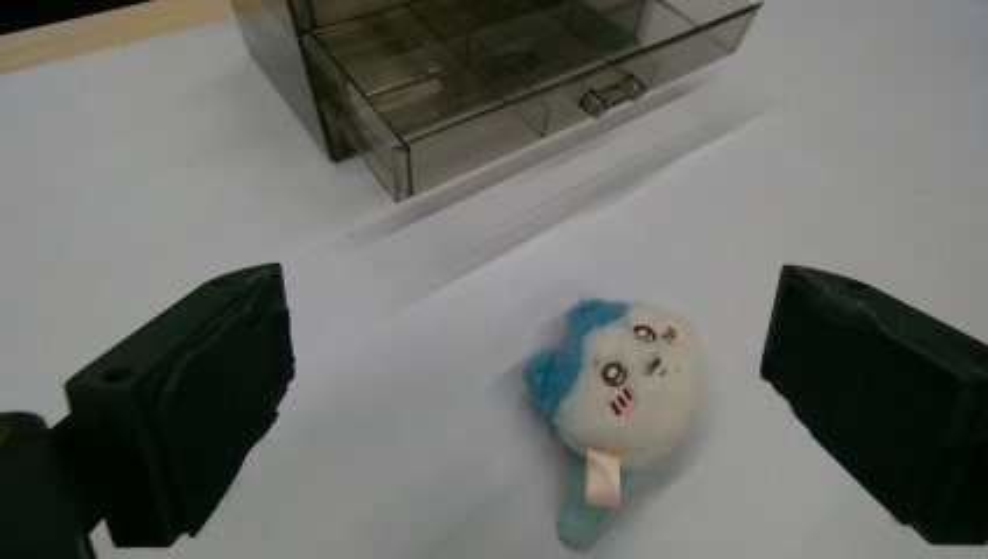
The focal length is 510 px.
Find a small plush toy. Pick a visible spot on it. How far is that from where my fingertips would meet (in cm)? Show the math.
Where the fingertips would meet: at (539, 288), depth ~ 11.2 cm
Small plush toy: at (611, 383), depth ~ 17.0 cm
Forward = object depth - fingertip depth = 17.0 - 11.2 = 5.8 cm
Right of the fingertips ~ 3.0 cm
Down from the fingertips ~ 3.3 cm
Distance = sqrt(forward**2 + right**2 + down**2) = sqrt(5.8**2 + 3.0**2 + 3.3**2) = 7.3 cm
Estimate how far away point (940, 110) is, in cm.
32.9
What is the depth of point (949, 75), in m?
0.35
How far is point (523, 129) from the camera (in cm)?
22.4
